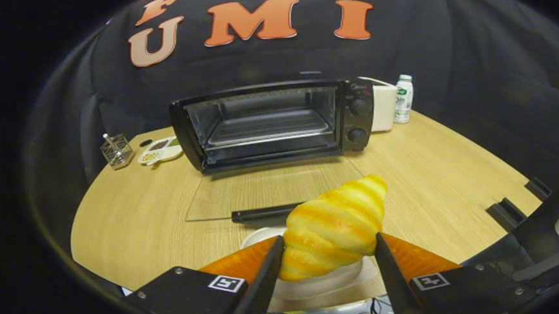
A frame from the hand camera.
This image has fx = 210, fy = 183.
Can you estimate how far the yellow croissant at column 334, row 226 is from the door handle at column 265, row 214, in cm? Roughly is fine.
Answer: It's about 15 centimeters.
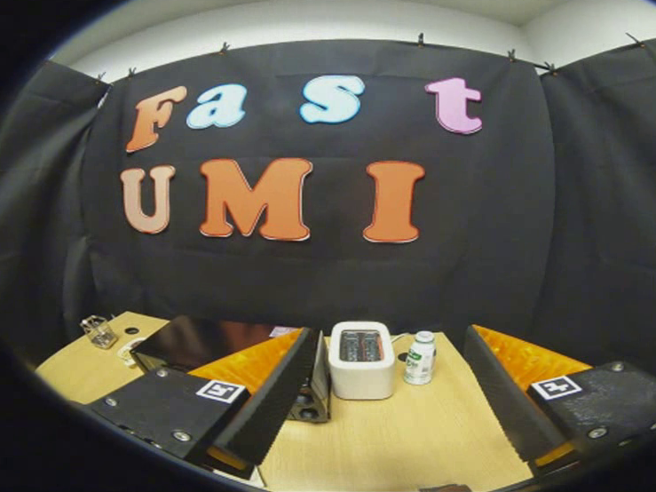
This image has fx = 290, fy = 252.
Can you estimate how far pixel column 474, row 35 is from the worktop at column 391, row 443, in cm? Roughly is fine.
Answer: It's about 191 centimeters.
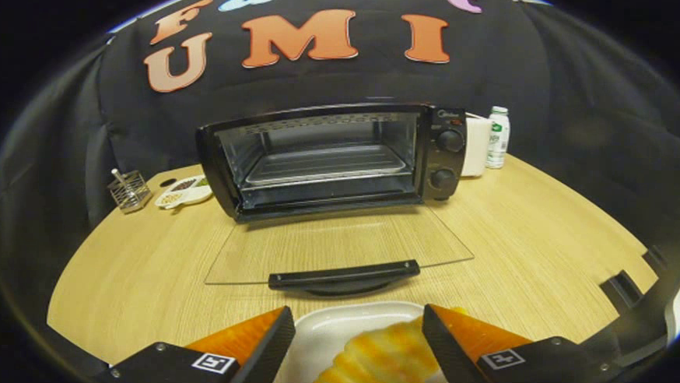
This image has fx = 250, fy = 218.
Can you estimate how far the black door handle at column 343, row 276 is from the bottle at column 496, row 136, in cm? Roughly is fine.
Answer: It's about 53 centimeters.
